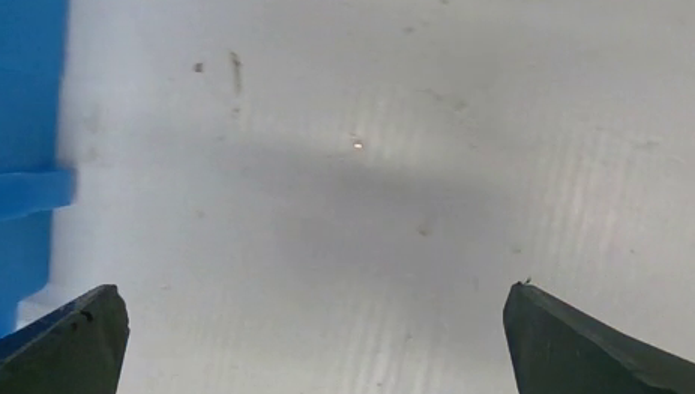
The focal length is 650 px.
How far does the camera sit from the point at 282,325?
26.8cm

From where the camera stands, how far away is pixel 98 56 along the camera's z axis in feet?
0.892

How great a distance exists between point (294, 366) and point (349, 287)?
0.041 metres

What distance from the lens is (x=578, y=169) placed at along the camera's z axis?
0.246 metres

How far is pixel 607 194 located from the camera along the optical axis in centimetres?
24.5

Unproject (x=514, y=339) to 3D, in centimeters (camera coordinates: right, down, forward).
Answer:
(3.7, 3.2, 14.5)

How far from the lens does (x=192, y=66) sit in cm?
26.6

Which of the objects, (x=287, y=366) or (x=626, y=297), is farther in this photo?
(x=287, y=366)

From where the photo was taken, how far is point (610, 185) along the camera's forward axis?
0.245 m

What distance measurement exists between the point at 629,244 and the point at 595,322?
0.138m

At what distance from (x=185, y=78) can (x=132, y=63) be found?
0.95 inches

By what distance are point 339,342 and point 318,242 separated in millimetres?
42

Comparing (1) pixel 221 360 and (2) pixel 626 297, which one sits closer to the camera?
(2) pixel 626 297

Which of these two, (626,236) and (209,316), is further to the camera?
(209,316)

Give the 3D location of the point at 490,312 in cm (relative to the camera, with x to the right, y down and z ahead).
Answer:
(5.6, 4.5, 25.5)

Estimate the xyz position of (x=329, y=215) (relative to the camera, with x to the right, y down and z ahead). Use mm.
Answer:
(-8, 8, 262)

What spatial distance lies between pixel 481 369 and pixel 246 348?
0.318ft

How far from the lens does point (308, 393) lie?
26.9 cm

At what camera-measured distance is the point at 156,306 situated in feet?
0.906

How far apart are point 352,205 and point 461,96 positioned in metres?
0.059

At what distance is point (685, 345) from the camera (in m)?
0.245
